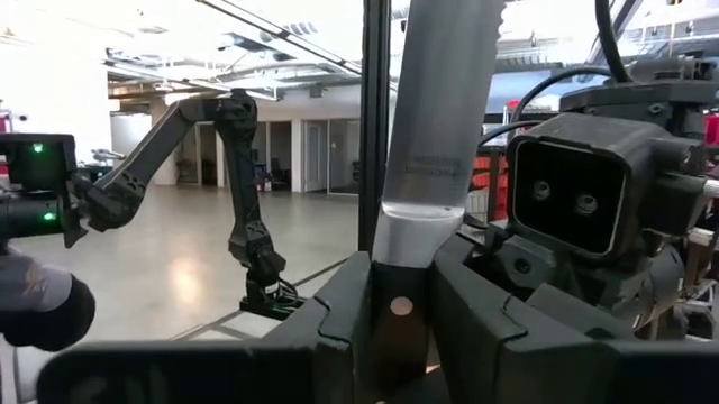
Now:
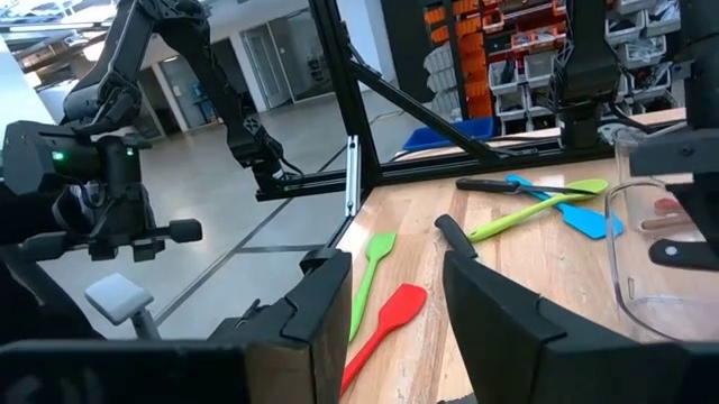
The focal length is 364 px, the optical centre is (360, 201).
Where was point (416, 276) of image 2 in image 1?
out of view
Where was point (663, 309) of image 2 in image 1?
out of view
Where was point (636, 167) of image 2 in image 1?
moved
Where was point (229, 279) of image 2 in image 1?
hidden
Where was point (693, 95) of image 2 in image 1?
moved
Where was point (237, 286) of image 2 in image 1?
hidden
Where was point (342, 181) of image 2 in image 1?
hidden
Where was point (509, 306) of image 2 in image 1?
on the gripper
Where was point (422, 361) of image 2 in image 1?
out of view
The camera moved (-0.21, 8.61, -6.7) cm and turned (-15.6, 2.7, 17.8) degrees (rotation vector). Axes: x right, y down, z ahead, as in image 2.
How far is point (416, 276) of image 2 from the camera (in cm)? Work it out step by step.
Match in image 1: out of view, so can't triangulate
Depth by eye ~ 42.5 cm
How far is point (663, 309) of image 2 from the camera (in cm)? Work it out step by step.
Match in image 1: out of view, so can't triangulate
Depth by eye ~ 29.7 cm
